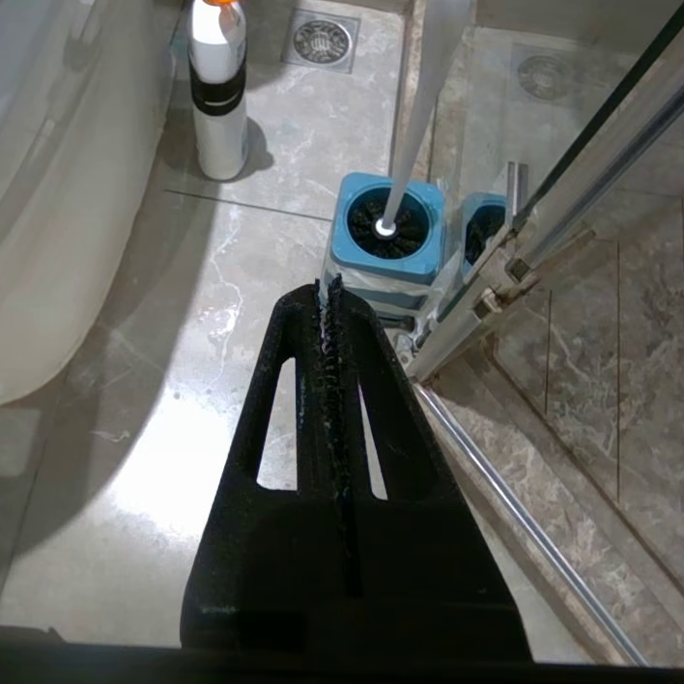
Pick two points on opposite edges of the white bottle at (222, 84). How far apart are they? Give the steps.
Real size ~ 5.3 cm
Endpoints: (191, 84), (244, 84)
Size in the image = 244 - 191 = 53 px
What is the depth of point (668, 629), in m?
0.562
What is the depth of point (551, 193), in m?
0.341
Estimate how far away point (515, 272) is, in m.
0.402
